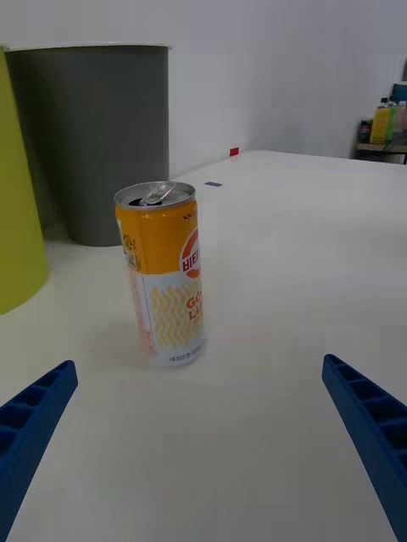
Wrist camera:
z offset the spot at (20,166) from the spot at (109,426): 10.0 cm
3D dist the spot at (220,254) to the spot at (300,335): 16.6 cm
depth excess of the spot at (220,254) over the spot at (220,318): 10.8 cm
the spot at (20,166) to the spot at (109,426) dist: 25.6 cm
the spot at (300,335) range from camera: 28.7 cm
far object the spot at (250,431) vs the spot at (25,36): the spot at (25,36)
